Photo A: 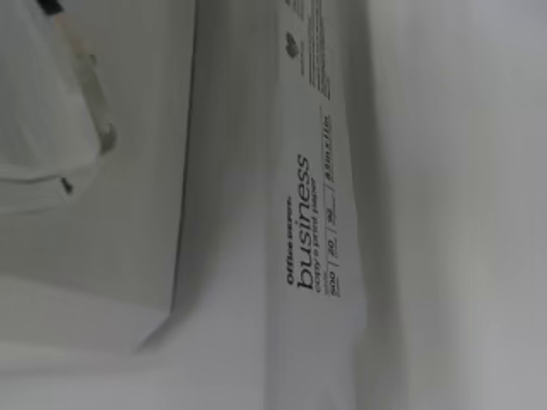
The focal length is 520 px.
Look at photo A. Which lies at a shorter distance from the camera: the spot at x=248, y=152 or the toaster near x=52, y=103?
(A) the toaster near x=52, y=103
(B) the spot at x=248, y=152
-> (A)
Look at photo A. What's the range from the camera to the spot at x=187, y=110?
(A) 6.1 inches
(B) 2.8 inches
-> (A)
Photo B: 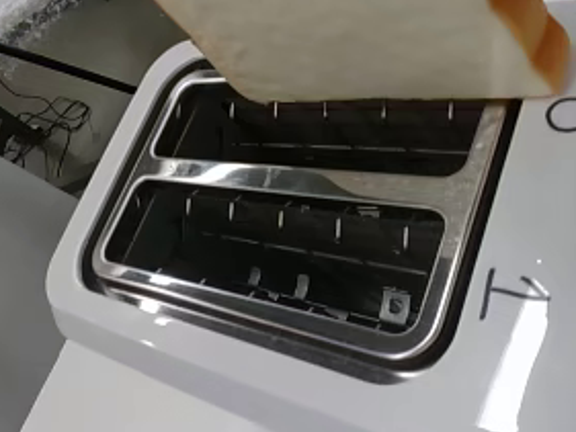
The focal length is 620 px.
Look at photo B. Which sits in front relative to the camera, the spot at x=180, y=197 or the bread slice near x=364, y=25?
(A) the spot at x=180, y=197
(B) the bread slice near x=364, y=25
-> (B)
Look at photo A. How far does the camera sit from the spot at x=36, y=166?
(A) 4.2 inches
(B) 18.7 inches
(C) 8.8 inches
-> (A)
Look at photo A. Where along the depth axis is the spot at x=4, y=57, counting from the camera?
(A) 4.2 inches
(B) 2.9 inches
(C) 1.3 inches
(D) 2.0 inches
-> (A)
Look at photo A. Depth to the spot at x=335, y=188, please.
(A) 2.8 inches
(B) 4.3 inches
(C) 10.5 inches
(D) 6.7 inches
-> (D)
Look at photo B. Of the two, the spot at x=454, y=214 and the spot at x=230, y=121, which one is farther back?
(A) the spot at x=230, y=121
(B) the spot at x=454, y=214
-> (A)
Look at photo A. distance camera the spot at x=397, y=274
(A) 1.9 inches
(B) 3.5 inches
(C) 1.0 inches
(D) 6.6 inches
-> (D)
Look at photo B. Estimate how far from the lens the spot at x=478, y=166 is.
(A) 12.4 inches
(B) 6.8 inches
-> (B)
